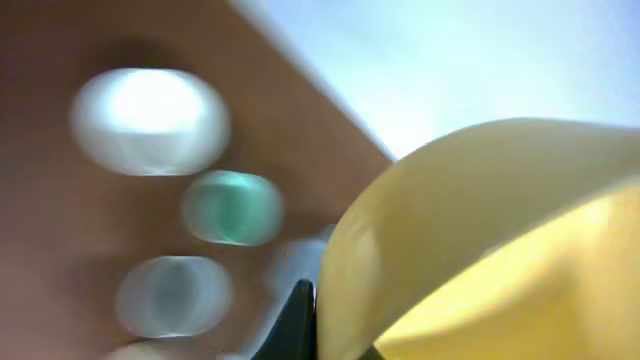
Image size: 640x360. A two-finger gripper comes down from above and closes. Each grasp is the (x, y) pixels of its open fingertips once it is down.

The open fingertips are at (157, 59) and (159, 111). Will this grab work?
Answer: Yes

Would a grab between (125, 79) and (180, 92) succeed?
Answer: No

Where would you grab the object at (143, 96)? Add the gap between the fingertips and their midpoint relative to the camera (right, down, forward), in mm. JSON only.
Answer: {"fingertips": [[156, 102], [158, 68]], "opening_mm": 43, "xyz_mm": [-199, -116, 391]}

